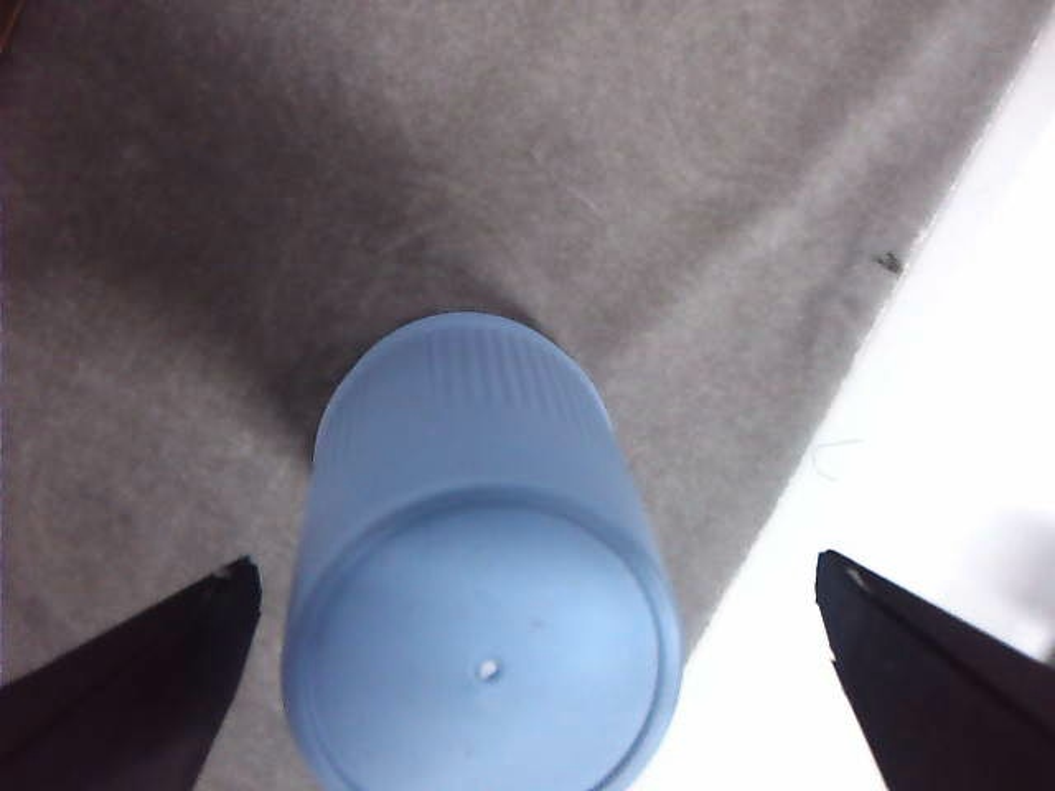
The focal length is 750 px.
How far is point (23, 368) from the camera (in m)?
0.21
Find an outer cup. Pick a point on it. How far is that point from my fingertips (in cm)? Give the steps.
Where the fingertips would meet: pixel (545, 575), depth ≈ 12.3 cm
Outer cup: pixel (485, 638), depth ≈ 10.3 cm
Forward = object depth - fingertip depth = 10.3 - 12.3 = -2.0 cm
Right of the fingertips ≈ -0.8 cm
Down from the fingertips ≈ 0.4 cm
Distance = sqrt(forward^2 + right^2 + down^2) = sqrt((-2.0)^2 + (-0.8)^2 + 0.4^2) = 2.2 cm
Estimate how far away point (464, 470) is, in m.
0.11
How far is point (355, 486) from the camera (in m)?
0.11
